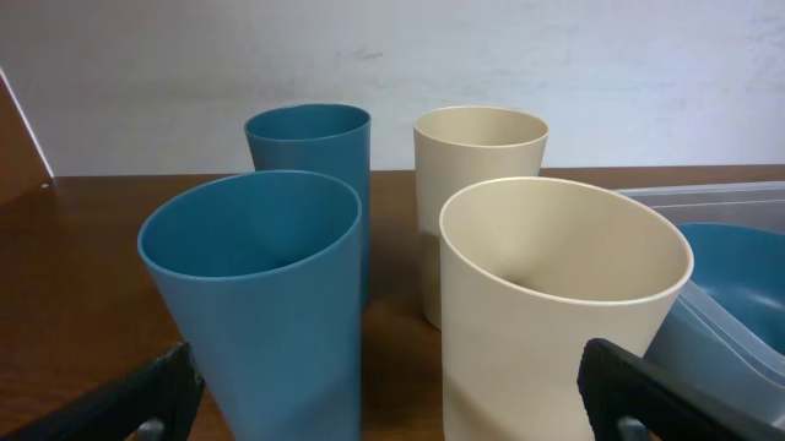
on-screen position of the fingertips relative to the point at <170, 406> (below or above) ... above
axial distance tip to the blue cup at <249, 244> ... 111 mm
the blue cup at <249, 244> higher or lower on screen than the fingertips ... higher
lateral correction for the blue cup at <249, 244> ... left
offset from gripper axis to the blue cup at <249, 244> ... left 75 mm, then down 31 mm
